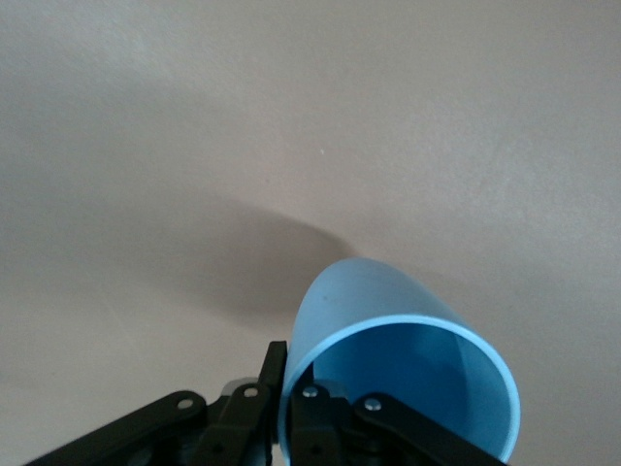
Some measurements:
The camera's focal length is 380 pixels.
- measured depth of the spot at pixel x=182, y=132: 218 mm
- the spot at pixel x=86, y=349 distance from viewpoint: 251 mm
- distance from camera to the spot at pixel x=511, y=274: 240 mm
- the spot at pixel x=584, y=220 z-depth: 232 mm
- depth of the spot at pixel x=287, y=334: 249 mm
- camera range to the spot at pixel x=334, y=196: 227 mm
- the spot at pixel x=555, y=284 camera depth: 242 mm
